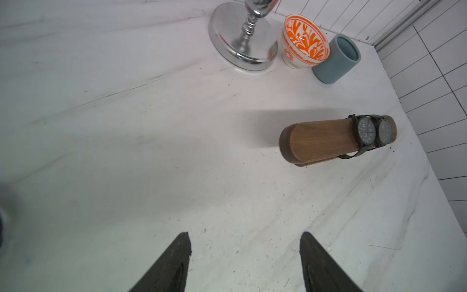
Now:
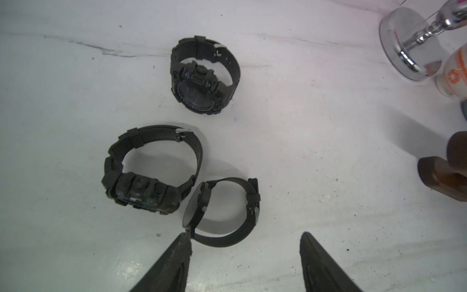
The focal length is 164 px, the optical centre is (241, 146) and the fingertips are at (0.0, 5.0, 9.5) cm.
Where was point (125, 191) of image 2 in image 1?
out of view
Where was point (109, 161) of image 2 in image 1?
out of view
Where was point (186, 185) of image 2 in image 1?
out of view
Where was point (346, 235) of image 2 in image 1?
[232, 280]
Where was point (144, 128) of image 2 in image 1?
out of view
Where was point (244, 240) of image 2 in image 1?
out of view
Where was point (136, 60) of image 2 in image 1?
out of view
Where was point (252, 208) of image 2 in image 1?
out of view
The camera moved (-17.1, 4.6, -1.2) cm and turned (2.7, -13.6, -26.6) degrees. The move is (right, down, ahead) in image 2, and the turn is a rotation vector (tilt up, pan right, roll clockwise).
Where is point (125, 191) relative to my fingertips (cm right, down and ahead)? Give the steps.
Same point in image 1: out of view, so can't triangulate
Depth ~ 12.1 cm
Right of the camera ~ -8.6 cm
Down from the camera ~ 3.1 cm
Offset = (right, down, depth) - fingertips = (-8.6, 3.1, 12.1) - (0.0, 5.0, 9.5) = (-8.6, -1.9, 2.6) cm
Is that point where the fingertips would close? no
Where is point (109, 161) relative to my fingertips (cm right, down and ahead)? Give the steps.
Same point in image 1: out of view, so can't triangulate
Depth ~ 12.8 cm
Right of the camera = (x - centre x) * depth / focal length = (109 - 241) * 12.8 / 164 = -10.3 cm
Down from the camera = (y - centre y) * depth / focal length = (161 - 146) * 12.8 / 164 = 1.2 cm
Offset = (right, down, depth) - fingertips = (-10.3, 1.2, 12.8) - (0.0, 5.0, 9.5) = (-10.3, -3.8, 3.3) cm
Is that point where the fingertips would close? no
